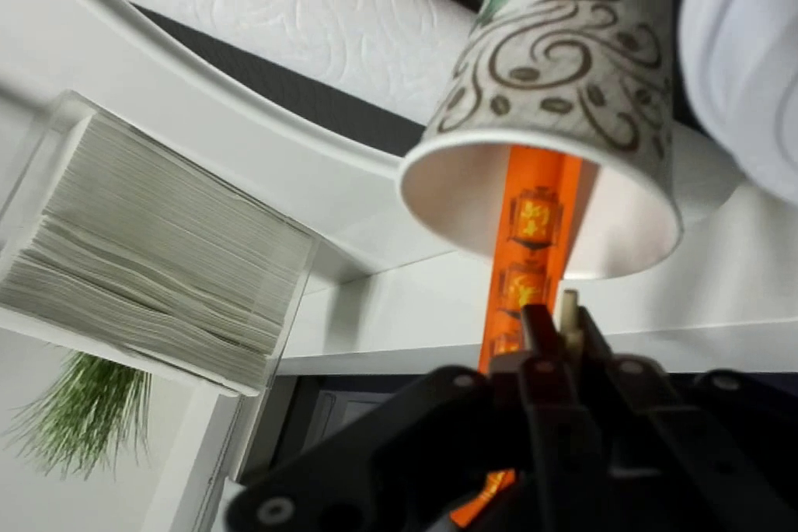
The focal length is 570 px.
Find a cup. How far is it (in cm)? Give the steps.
Position in the image: (561, 88)
Opposite edges: (422, 139), (671, 139)
Apparent span = 671 - 422 = 249 px
Actual span: about 7.1 cm
Distance = focal length * actual span / apparent span = 570 * 7.1 / 249 = 16.3 cm
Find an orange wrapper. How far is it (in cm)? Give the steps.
Position in the image: (544, 172)
Opposite edges: (494, 258), (564, 268)
Apparent span = sqrt((564 - 494)^2 + (268 - 258)^2) = 71 px
Actual span: about 2.6 cm
Distance = focal length * actual span / apparent span = 570 * 2.6 / 71 = 20.9 cm
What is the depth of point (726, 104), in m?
0.10
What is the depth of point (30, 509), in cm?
109.5
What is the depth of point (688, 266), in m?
0.35
